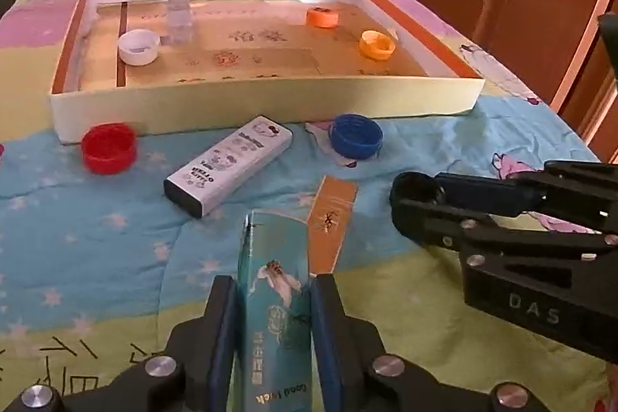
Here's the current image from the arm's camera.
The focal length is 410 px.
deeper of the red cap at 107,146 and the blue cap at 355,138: The blue cap.
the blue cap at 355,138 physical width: 3 cm.
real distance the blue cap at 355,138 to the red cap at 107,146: 14 cm.
